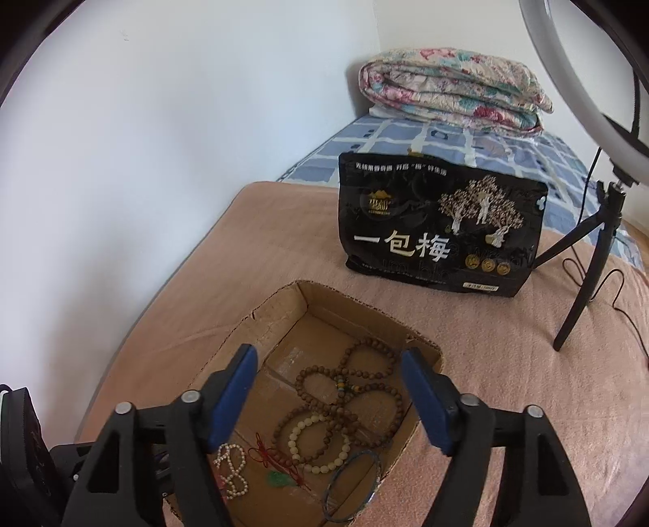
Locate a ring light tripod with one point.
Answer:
(588, 275)

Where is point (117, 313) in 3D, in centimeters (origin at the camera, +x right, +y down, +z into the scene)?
(-35.2, 5.4, 30.7)

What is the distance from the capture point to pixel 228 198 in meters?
0.47

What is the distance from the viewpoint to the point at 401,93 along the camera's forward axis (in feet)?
2.24

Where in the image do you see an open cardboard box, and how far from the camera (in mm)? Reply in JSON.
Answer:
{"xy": [226, 348], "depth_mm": 218}

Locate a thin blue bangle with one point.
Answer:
[353, 482]

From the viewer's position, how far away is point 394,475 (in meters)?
0.17

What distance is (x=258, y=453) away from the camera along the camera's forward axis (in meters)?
0.20

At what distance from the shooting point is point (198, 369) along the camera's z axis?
266mm

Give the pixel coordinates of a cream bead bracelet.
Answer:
(320,446)

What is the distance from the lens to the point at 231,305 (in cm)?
32.2

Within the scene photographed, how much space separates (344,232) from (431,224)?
0.326 ft

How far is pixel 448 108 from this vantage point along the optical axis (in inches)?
25.99

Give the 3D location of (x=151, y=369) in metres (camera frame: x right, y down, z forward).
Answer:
(-0.249, 0.125, 0.273)

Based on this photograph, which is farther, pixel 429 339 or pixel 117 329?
pixel 117 329

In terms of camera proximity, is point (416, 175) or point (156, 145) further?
point (156, 145)

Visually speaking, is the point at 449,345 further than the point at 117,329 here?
No

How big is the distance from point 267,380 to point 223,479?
123mm

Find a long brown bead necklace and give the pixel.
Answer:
(353, 393)

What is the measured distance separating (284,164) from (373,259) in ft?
1.45

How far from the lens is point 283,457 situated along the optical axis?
0.19 m

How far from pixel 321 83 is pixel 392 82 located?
285 millimetres

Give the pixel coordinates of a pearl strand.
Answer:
[233, 465]
